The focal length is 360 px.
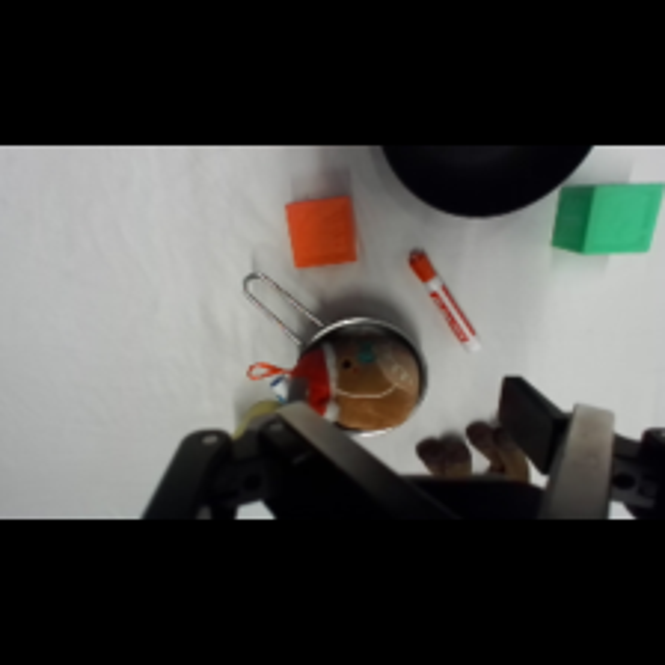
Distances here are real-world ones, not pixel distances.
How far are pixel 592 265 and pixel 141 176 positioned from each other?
1.473 ft

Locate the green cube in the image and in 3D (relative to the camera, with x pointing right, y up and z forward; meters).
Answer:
(607, 218), at (0.218, 0.095, 0.287)

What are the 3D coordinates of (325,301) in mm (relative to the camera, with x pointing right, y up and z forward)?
(-9, 38, 378)

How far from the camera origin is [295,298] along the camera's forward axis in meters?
0.378

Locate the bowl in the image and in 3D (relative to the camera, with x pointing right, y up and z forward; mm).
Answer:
[482, 176], at (134, 145, 324)

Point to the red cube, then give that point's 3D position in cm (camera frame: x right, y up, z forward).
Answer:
[322, 233], at (-1.0, 9.0, 30.9)

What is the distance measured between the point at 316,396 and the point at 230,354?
0.137m

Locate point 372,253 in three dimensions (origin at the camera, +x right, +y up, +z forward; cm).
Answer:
(3.9, 8.4, 36.0)

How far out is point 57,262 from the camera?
0.370 metres

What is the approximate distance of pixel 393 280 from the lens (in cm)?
36.9

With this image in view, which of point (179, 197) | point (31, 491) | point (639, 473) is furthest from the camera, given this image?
point (31, 491)

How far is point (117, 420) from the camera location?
0.435 m

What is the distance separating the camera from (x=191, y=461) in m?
0.092

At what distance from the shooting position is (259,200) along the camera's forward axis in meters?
0.345

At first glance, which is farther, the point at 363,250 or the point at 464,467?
the point at 464,467

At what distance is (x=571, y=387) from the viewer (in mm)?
407

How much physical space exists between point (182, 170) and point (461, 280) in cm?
29.2

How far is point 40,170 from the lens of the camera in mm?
339

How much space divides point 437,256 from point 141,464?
437 millimetres

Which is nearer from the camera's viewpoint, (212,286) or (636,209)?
(636,209)
